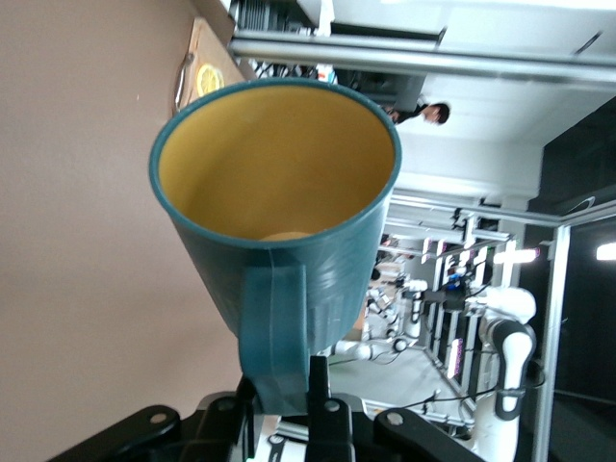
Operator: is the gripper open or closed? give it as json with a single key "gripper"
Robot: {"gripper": "closed"}
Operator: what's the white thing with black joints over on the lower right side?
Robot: a robot arm
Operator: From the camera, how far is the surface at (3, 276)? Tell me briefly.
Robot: Roughly 33.1 cm.
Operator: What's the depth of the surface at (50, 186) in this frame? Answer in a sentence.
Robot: That's 36.5 cm.
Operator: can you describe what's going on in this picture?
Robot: a gripper at the bottom of the view is at the handle of a blue mug with a yellow inside. the view is turned sideways, with a plain tan surface filling the left side. behind it is a lab-like room with metal framing, white robot arms and a person in the background.
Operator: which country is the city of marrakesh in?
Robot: morocco
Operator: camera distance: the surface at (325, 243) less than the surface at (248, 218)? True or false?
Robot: true
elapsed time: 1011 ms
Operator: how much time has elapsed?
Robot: 1011 ms have elapsed.
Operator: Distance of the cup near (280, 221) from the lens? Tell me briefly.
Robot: 19.8 cm.
